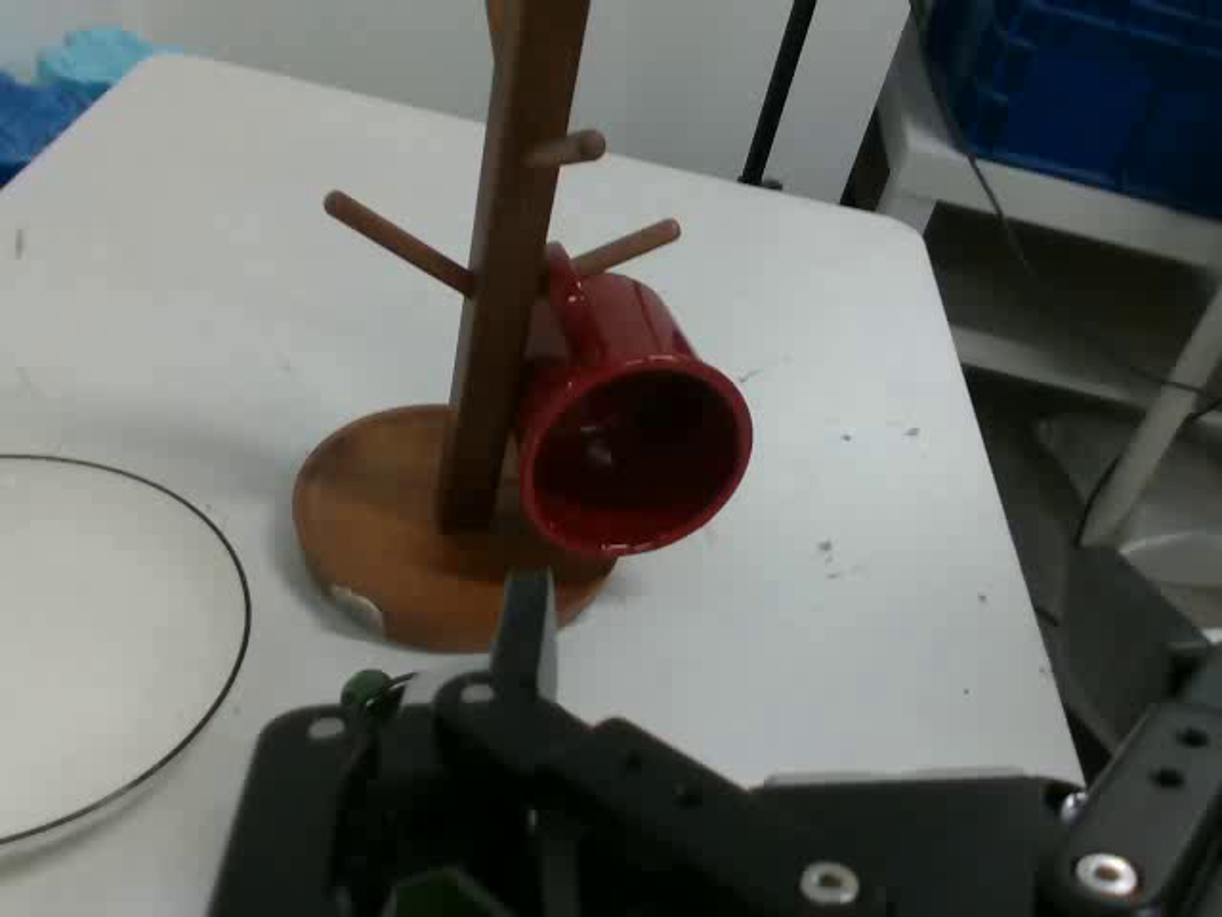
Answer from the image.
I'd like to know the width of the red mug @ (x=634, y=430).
It measures about 9.5cm.
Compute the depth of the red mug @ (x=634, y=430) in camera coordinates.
That's 54.5cm.
